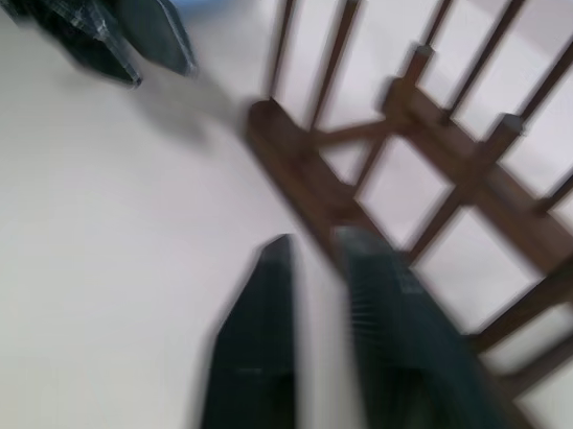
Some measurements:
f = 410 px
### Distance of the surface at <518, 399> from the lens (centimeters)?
The camera is separated from the surface at <518, 399> by 14.8 centimeters.

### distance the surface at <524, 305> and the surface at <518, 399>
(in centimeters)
The surface at <524, 305> and the surface at <518, 399> sit about 5.2 centimeters from each other.

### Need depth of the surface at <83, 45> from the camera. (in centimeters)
In this image, the depth of the surface at <83, 45> is roughly 16.4 centimeters.

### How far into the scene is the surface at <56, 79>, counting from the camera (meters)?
The surface at <56, 79> appears at a camera distance of 0.235 meters.

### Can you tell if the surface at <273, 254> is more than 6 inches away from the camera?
No.

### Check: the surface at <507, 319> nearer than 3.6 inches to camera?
No.

